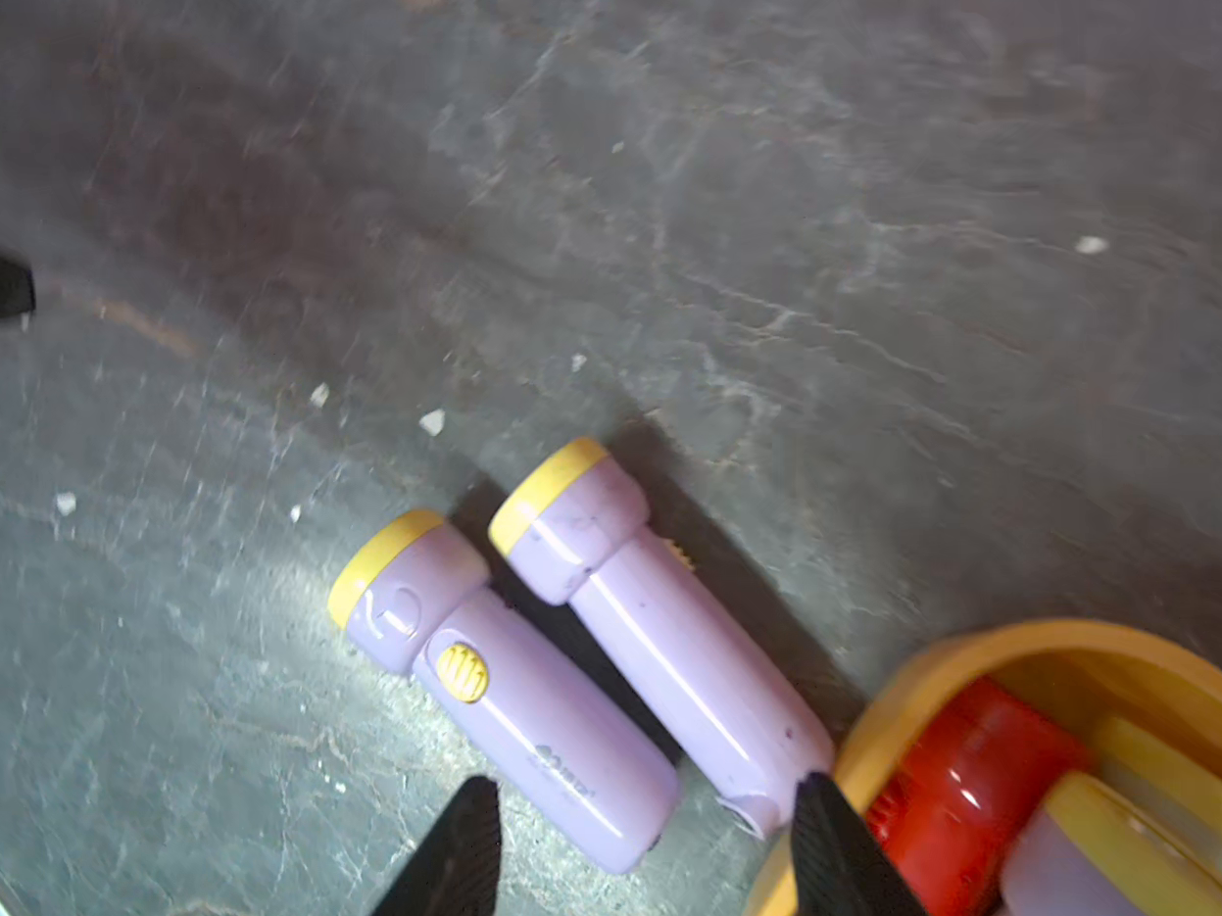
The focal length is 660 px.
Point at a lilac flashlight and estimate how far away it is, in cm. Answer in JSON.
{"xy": [415, 602], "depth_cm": 19.8}
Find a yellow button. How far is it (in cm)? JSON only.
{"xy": [461, 664], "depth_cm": 19.8}
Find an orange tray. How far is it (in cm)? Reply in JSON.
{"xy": [1133, 689], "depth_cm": 17.0}
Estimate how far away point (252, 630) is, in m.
0.252
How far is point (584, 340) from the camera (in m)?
0.247
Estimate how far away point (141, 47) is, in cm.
29.0
